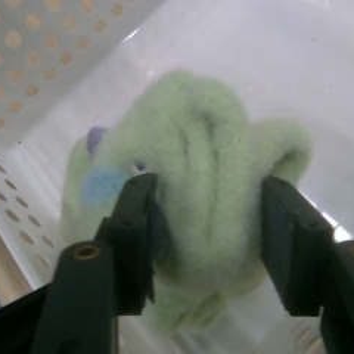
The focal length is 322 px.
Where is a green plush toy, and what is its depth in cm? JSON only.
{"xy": [195, 199], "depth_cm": 8.1}
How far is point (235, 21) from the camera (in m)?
0.20
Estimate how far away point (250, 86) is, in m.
0.19
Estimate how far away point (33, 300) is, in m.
0.06
